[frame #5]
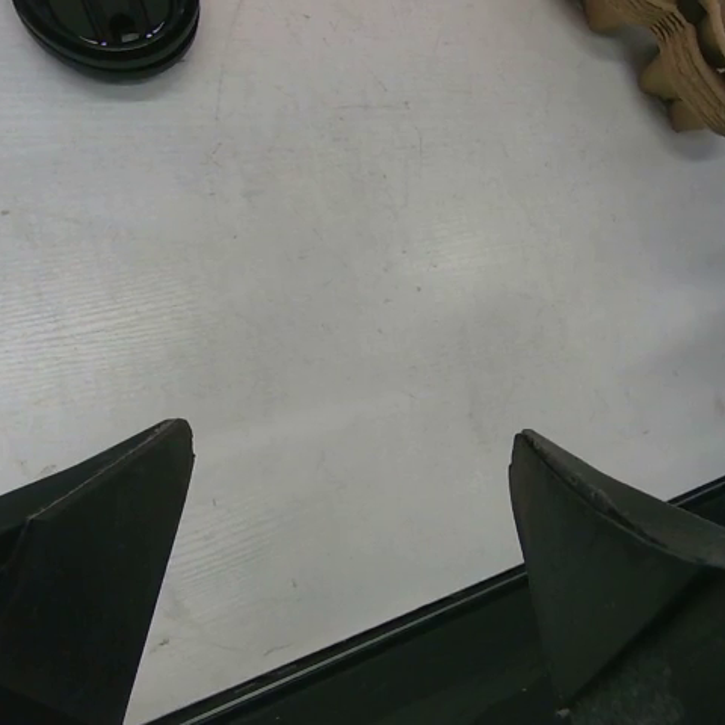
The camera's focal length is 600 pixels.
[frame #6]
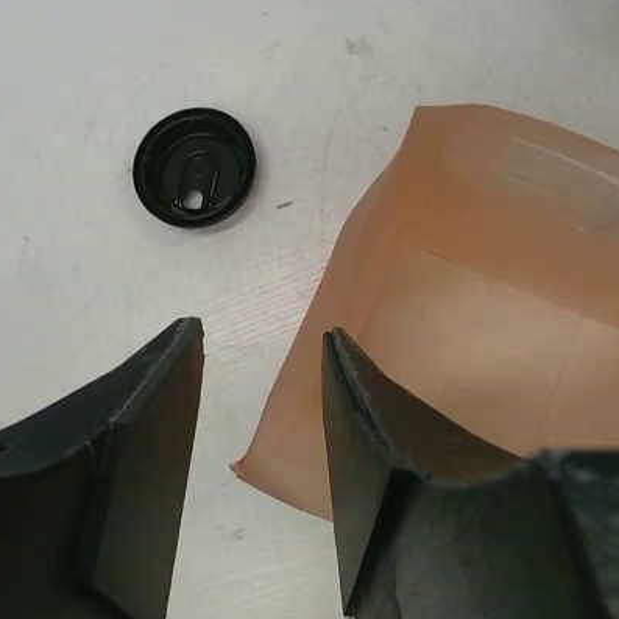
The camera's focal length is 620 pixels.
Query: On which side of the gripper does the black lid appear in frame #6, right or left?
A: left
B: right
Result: A
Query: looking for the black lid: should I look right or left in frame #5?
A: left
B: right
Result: A
